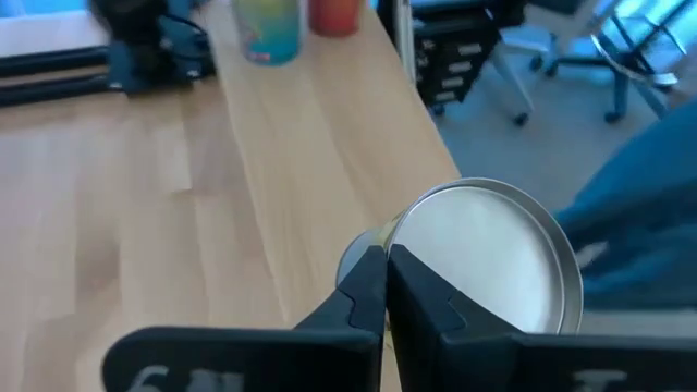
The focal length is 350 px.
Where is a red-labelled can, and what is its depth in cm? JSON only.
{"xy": [325, 22], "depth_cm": 40.1}
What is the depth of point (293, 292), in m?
0.284
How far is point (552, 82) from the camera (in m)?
1.735
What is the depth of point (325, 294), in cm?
28.6
